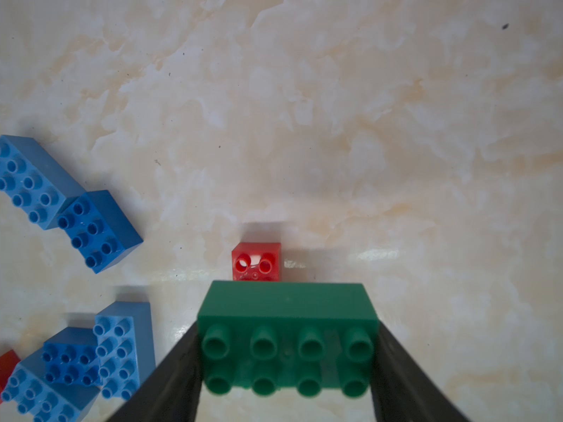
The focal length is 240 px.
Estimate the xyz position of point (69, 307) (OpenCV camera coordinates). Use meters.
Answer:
(-0.182, 0.077, 0.209)

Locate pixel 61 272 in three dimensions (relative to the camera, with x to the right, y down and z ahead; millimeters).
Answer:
(-186, 48, 206)

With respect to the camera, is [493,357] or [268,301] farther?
[493,357]

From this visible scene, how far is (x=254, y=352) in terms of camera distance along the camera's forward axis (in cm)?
7.8

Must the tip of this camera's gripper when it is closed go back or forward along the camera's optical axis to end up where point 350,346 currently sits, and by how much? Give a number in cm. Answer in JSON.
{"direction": "back", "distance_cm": 1.9}

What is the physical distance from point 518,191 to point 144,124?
0.877 ft

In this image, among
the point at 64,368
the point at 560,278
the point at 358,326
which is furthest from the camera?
the point at 64,368

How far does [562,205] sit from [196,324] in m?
0.229

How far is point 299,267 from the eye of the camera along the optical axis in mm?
179

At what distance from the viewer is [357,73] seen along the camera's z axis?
0.514ft

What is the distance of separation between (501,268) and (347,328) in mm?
153

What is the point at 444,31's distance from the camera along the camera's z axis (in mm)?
147

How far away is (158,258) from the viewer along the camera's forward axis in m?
0.192

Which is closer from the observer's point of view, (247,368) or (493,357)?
(247,368)

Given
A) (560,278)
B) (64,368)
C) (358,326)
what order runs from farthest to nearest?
(64,368)
(560,278)
(358,326)

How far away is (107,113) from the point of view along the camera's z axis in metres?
0.182

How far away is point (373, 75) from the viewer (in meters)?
0.156

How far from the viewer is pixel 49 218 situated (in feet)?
0.585

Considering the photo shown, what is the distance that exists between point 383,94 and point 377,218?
0.079 m

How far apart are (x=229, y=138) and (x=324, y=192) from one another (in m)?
0.078

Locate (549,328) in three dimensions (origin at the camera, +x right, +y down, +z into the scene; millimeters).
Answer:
(187, 76, 162)

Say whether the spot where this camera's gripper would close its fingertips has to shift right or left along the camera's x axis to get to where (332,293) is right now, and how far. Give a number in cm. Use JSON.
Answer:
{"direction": "right", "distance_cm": 1.7}

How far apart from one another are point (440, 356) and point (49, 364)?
30.1cm

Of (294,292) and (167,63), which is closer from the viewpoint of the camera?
(294,292)

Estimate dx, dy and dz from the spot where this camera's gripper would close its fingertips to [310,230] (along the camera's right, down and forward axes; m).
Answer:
(0.019, -0.035, 0.078)

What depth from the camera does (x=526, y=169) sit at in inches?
5.95

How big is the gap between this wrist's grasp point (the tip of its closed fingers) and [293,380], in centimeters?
1.4
